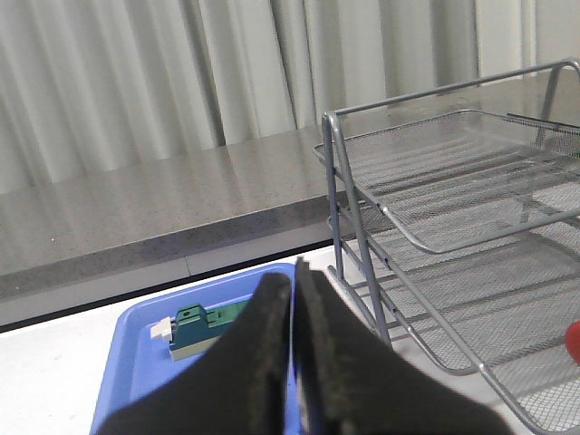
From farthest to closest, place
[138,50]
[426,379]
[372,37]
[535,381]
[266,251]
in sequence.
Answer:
[372,37]
[138,50]
[266,251]
[535,381]
[426,379]

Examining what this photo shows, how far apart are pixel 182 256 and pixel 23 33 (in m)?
0.819

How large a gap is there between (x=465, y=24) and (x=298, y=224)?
920 millimetres

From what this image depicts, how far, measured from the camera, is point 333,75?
1304mm

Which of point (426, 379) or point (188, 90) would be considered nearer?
point (426, 379)

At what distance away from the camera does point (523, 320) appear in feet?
1.599

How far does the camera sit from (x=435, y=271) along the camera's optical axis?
60.3cm

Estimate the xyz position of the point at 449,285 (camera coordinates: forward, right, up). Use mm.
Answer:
(570, 202, -112)

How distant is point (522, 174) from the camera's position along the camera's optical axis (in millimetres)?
521

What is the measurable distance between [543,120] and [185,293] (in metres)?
0.525

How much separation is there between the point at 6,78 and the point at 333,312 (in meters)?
1.344

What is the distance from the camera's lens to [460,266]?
23.65 inches

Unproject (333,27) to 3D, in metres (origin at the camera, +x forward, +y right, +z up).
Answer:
(1.276, 0.121, 0.485)

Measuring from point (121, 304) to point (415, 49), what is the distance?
42.29 inches

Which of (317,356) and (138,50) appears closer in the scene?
(317,356)

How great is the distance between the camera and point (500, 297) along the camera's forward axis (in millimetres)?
530

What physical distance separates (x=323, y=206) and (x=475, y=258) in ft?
0.820

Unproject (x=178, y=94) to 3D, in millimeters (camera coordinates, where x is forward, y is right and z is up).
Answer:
(1235, -312, 285)

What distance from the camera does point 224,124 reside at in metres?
1.265

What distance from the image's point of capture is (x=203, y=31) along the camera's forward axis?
119.1 centimetres

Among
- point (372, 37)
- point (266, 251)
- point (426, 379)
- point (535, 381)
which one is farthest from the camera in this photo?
point (372, 37)

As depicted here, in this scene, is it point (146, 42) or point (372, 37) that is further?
point (372, 37)

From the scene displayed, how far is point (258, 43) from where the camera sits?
1.209 metres
